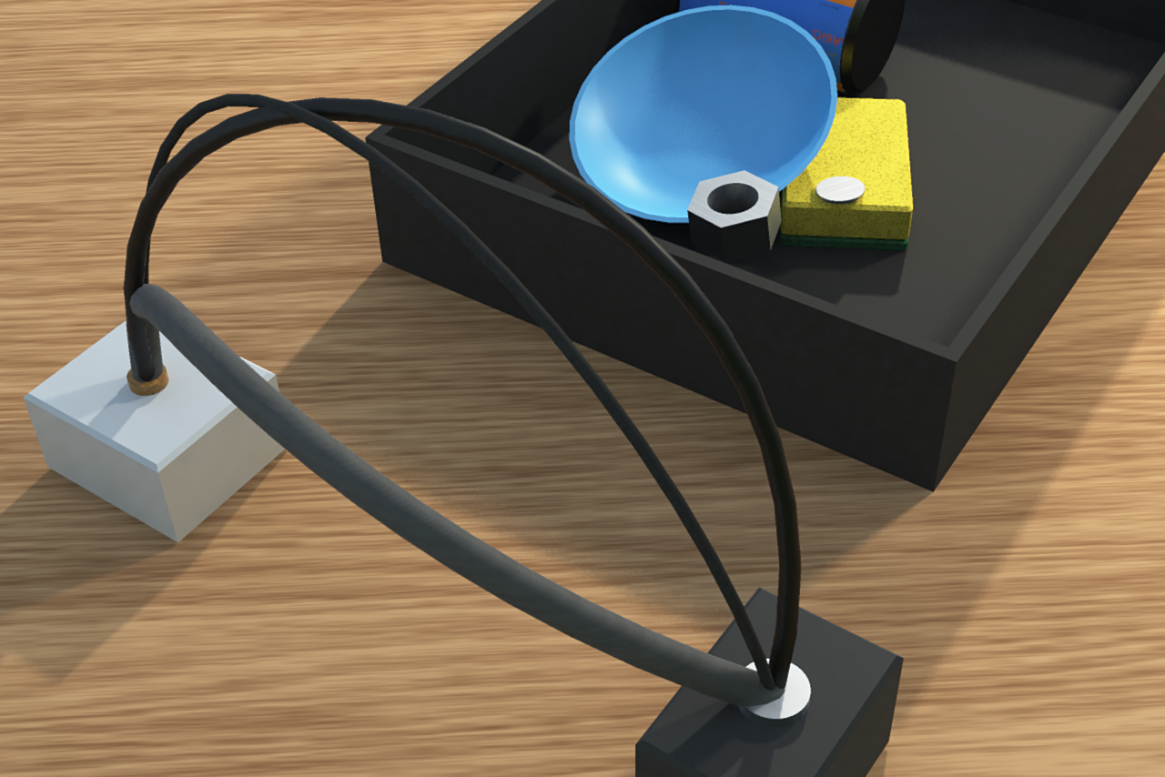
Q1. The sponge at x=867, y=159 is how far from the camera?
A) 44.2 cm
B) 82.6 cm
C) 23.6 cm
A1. B

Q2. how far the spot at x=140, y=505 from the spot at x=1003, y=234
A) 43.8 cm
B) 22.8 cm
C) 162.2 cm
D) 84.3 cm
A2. A

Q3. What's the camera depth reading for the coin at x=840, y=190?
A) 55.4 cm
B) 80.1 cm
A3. B

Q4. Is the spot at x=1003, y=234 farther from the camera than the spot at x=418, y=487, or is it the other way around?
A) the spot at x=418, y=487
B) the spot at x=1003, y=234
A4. B

